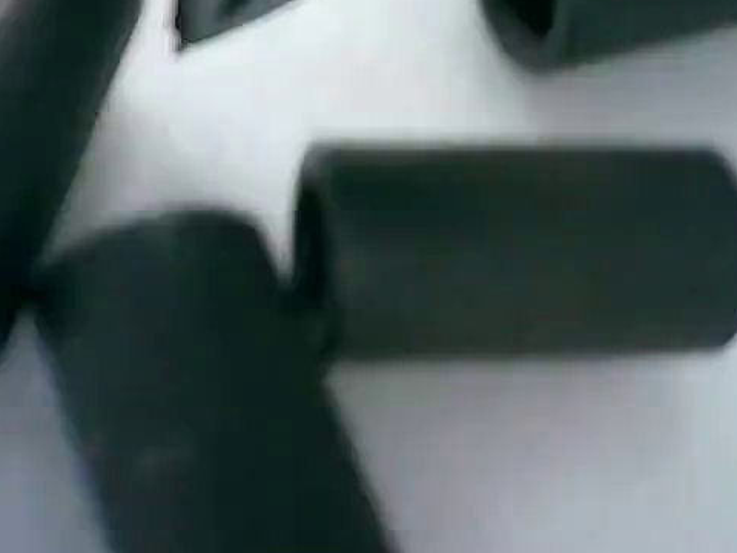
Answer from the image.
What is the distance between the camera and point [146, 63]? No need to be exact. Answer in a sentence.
The z-distance from the camera to point [146, 63] is 14 cm.

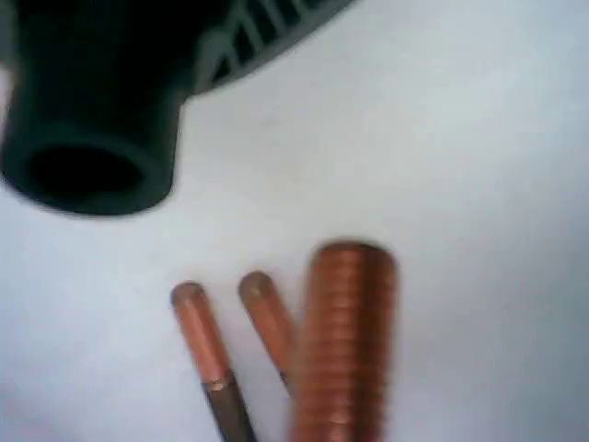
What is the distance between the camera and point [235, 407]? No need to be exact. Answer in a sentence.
The z-distance from the camera to point [235, 407] is 18 cm.

